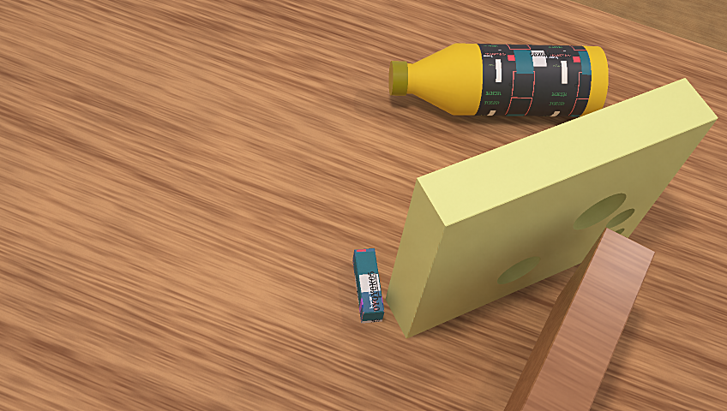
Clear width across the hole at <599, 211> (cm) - 4.3 cm
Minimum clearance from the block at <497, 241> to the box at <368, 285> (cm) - 0.5 cm
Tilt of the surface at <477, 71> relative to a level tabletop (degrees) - 26°
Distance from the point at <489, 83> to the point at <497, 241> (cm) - 20.1 cm
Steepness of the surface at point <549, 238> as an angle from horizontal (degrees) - 90°
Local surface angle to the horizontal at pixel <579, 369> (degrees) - 0°
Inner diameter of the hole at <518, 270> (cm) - 3.7 cm
